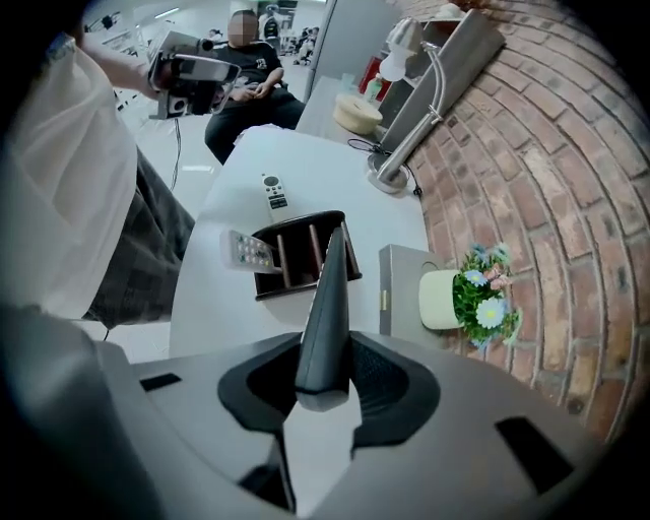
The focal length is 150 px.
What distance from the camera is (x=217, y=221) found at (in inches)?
10.93

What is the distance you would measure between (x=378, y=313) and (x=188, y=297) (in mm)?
387

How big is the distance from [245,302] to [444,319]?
37.0 cm

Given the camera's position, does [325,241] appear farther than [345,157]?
No

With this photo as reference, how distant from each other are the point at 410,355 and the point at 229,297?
11.50 inches

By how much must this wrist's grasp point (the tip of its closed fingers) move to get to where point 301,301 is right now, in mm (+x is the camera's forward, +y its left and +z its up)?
(178, 48, -29)

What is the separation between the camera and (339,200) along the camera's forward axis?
0.375 metres

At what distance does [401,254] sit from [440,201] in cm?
24.4

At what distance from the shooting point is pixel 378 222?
388mm

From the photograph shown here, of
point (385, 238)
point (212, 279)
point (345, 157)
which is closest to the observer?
point (212, 279)

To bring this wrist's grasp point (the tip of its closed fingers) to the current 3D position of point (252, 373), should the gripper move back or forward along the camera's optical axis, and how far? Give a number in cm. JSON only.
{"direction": "back", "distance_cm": 5.1}

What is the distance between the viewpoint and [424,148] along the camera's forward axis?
45.2 centimetres

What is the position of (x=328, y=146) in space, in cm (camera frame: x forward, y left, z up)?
(42.9, 0.4, 35.5)

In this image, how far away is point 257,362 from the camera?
6.4 centimetres

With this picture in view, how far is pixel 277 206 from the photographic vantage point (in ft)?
0.992

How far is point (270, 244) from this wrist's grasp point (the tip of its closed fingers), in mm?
166

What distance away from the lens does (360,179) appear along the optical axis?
419mm

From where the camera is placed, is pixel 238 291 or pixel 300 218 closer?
pixel 300 218

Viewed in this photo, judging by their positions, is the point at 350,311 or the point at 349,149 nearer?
the point at 350,311

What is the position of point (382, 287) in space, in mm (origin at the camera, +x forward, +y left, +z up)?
(325, -115, -65)

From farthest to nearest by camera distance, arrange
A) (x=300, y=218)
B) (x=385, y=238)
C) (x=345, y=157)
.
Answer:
(x=345, y=157), (x=385, y=238), (x=300, y=218)

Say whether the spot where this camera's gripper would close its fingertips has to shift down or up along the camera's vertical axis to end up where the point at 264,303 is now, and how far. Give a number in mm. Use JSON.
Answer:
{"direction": "down", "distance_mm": 30}

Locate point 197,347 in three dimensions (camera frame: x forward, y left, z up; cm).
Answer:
(20.7, 24.2, -16.4)

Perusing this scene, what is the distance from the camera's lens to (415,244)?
40.7 cm

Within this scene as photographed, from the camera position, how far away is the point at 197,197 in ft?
3.197

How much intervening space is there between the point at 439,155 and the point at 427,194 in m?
0.138

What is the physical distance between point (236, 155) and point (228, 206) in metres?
0.169
